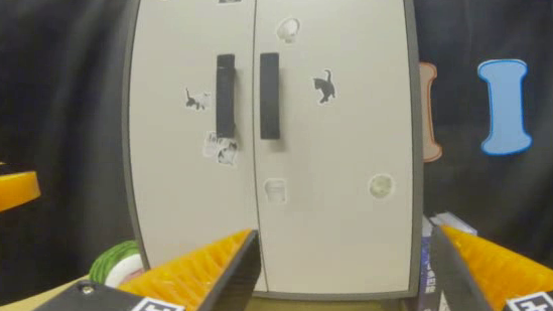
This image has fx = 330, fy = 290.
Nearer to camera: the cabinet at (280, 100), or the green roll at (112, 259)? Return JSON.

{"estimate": "cabinet"}

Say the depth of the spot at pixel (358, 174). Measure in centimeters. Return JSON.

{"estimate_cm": 48.0}

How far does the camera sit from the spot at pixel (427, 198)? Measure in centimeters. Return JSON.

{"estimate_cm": 85.5}

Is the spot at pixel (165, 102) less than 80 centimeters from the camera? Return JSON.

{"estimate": true}

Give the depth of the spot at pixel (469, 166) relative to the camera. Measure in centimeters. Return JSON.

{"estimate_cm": 80.5}

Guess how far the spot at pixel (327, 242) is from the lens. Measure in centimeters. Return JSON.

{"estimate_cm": 50.4}

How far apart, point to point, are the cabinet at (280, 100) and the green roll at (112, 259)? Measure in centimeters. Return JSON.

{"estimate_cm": 52.4}

